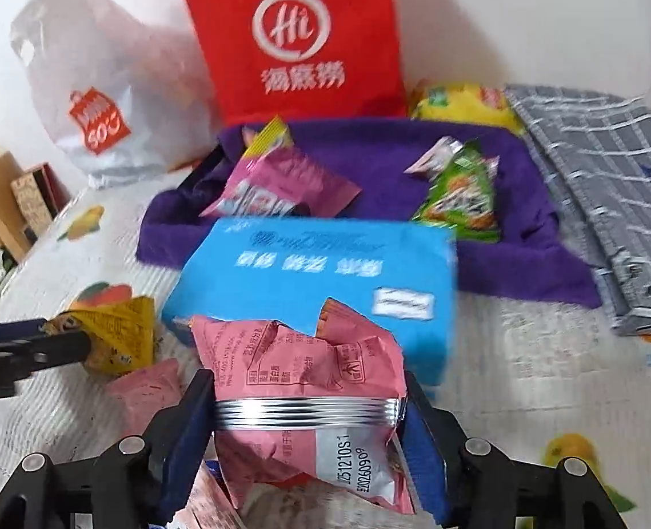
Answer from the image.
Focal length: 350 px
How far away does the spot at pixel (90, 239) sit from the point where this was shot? about 0.354 metres
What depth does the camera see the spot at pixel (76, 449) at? about 0.171 metres
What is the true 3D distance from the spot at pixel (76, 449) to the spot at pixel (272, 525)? about 0.148 metres
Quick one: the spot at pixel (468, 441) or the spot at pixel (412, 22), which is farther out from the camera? the spot at pixel (412, 22)
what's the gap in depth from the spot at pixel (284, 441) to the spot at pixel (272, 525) about 0.051 metres
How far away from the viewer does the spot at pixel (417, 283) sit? about 0.166 metres
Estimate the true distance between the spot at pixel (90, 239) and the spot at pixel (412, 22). about 0.497 metres
